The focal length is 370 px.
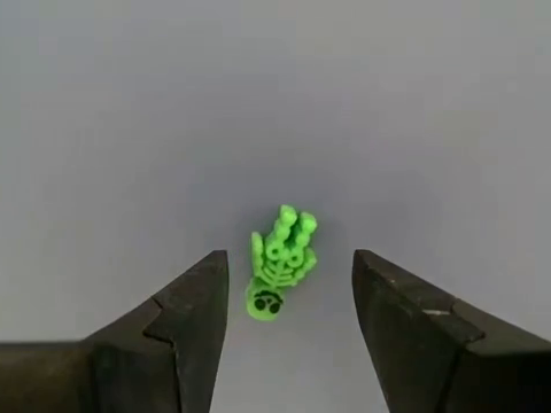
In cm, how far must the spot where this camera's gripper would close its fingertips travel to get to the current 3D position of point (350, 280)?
2.3

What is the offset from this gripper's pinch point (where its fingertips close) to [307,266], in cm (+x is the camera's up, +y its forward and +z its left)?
(0.1, 0.1, -0.4)

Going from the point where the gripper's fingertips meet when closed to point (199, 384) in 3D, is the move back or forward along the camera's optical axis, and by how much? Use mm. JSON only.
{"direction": "back", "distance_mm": 41}

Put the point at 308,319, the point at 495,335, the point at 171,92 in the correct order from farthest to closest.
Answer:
the point at 308,319
the point at 171,92
the point at 495,335

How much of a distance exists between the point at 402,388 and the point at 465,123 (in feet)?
0.250

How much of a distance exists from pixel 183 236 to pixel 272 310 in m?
0.035

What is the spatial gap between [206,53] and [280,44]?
20 mm

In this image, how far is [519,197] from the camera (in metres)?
0.119

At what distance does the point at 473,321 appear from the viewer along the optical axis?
0.067 meters

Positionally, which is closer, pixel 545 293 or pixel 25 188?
pixel 25 188

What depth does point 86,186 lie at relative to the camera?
0.349 ft

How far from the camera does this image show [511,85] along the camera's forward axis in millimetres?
109

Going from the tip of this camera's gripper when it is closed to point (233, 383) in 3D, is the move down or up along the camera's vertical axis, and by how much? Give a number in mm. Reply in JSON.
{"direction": "down", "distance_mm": 44}

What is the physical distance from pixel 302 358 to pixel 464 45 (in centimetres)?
10.9

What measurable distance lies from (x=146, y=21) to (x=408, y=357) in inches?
4.05

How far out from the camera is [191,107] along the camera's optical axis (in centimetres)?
10.3

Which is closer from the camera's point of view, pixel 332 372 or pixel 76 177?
pixel 76 177

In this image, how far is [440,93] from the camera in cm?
10.8

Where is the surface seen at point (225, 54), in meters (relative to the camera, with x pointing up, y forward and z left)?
(0.041, 0.100, 0.014)

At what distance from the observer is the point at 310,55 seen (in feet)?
0.335

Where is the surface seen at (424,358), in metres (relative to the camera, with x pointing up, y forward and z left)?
(-0.029, 0.072, -0.028)

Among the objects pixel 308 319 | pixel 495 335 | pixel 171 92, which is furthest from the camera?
pixel 308 319

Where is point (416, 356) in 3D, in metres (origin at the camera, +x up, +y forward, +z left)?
(-0.030, 0.074, -0.028)

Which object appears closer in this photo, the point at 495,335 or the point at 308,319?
the point at 495,335

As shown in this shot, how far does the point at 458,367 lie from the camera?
6.3cm

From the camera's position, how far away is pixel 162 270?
115 millimetres

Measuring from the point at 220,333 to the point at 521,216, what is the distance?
10.1 cm
